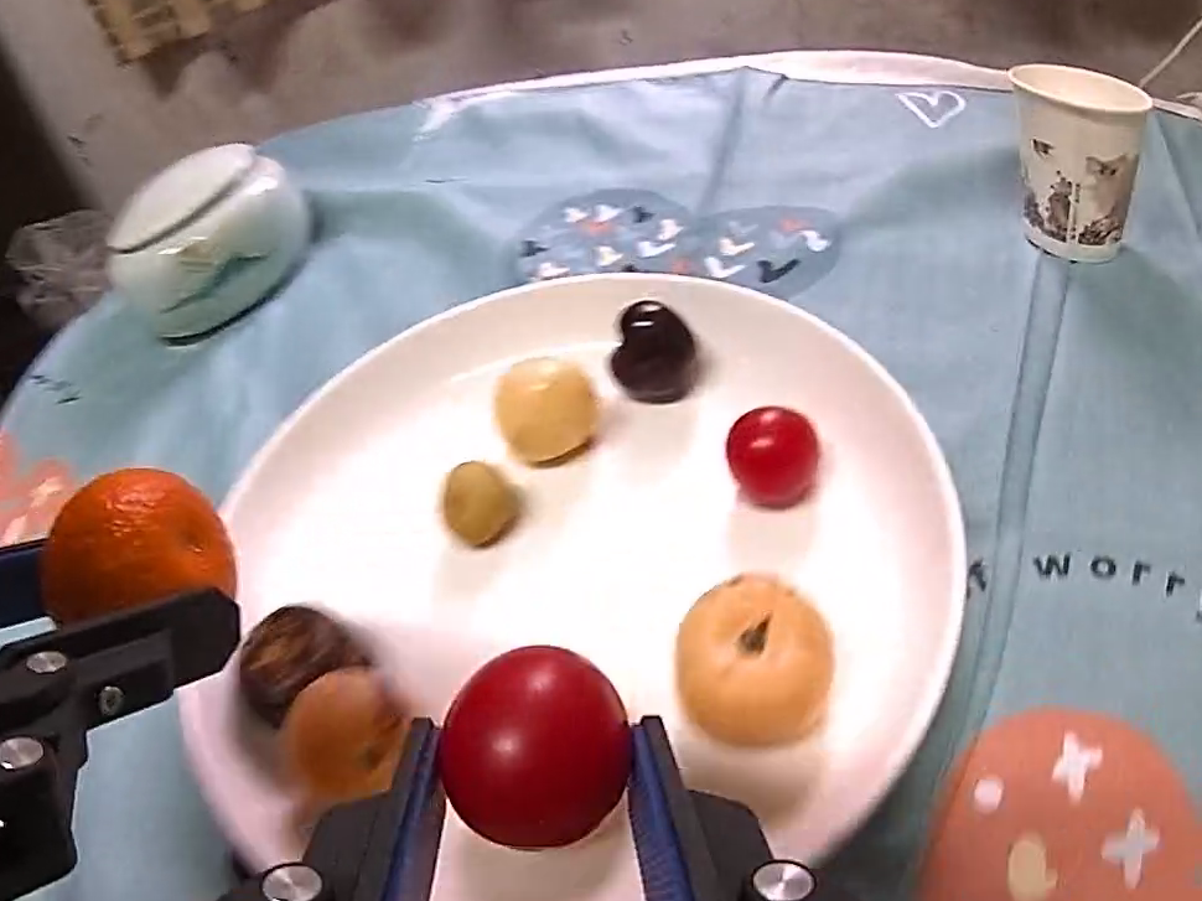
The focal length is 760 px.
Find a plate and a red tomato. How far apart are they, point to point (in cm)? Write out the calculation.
Plate: pixel (622, 536), depth: about 25.6 cm
Red tomato: pixel (533, 736), depth: about 11.1 cm
Gap across the image: about 4.3 cm
Depth gap = 25.6 - 11.1 = 14.5 cm
Total distance = sqrt(gap across the image^2 + depth gap^2) = sqrt(4.3^2 + 14.5^2) = 15.1 cm
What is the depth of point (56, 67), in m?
1.04
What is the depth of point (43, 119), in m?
1.14
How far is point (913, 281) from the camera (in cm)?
29.2
